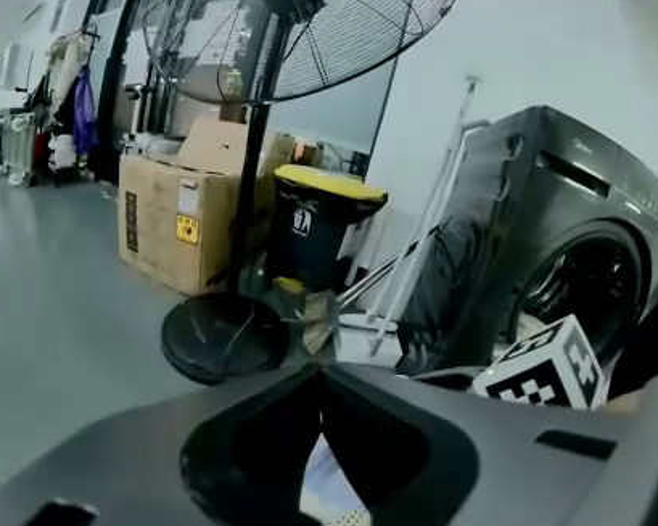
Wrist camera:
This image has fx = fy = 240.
Operator: What distance is pixel column 481, row 57 from the camera at? Use centimetres. Leave out the unit.
Robot: 82
Operator: Distance of pixel column 169, row 111 from the lens? Use centimetres. Leave out the unit.
Robot: 155
Operator: Give me the depth of pixel column 485, row 256. Use centimetres. Leave out the unit.
Robot: 48
Operator: Which has more distance from the camera: pixel column 491, row 304 or pixel column 357, row 79?
Robot: pixel column 357, row 79
Operator: From where this photo was taken, how far away is pixel column 457, row 87? Use centimetres. Leave out the unit.
Robot: 90
Operator: What's the distance from my viewpoint to pixel column 467, row 110? Use centimetres. Leave out the unit.
Robot: 57
Operator: What is the distance between pixel column 467, row 110 and pixel column 491, row 304, measured point to point? Use centimetres. Leave out the unit.
Robot: 54
